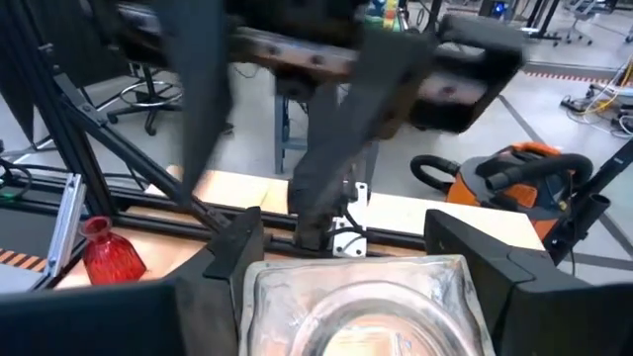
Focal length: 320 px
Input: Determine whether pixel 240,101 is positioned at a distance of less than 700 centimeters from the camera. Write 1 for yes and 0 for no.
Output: 1
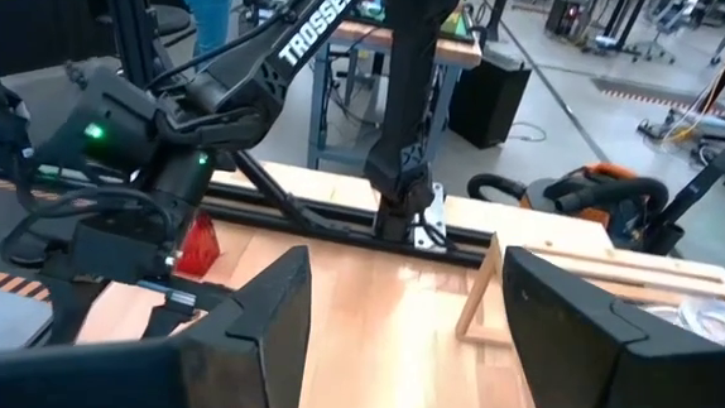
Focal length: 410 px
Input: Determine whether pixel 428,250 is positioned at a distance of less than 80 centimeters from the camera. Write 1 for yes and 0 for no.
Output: 1
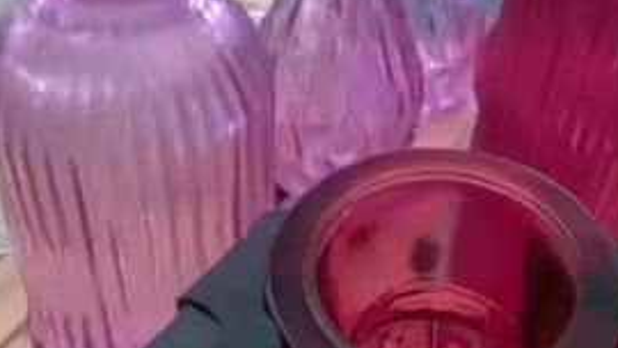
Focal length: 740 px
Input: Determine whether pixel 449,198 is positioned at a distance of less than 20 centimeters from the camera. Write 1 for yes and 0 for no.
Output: 1
